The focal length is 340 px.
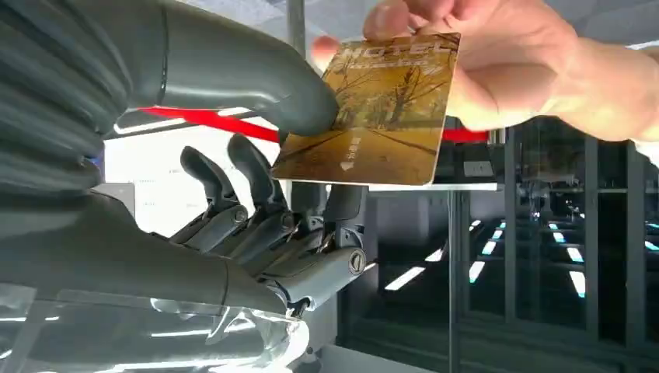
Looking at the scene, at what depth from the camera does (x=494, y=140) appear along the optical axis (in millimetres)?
1140

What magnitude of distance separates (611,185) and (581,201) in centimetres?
24.9

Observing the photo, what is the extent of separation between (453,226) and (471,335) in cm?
102.8

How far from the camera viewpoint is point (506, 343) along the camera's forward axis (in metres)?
3.00

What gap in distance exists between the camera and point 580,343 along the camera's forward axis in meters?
2.77

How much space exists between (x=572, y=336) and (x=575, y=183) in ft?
4.28

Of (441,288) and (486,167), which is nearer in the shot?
(486,167)

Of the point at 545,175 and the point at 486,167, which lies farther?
the point at 545,175

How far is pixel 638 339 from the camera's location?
2.62 meters

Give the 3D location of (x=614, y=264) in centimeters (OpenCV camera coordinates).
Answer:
(235.4, 62.4, 275.3)

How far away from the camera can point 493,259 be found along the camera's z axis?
10.421 ft

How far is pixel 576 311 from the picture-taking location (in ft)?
9.31

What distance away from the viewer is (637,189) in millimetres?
2700

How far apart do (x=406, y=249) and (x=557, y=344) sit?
1.50 m

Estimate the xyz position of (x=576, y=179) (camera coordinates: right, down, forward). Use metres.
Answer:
(2.180, -0.091, 2.948)

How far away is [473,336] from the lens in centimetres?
312.7

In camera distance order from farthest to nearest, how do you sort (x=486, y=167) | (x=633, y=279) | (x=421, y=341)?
(x=421, y=341) > (x=633, y=279) > (x=486, y=167)

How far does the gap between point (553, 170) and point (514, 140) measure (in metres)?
0.44

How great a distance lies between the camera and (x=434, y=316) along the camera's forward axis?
333.8cm

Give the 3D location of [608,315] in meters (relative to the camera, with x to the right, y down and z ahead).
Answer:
(2.295, 1.046, 2.745)

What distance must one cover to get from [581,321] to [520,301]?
1.527 ft

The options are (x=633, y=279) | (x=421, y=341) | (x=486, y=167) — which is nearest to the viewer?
(x=486, y=167)

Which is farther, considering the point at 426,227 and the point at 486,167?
the point at 426,227
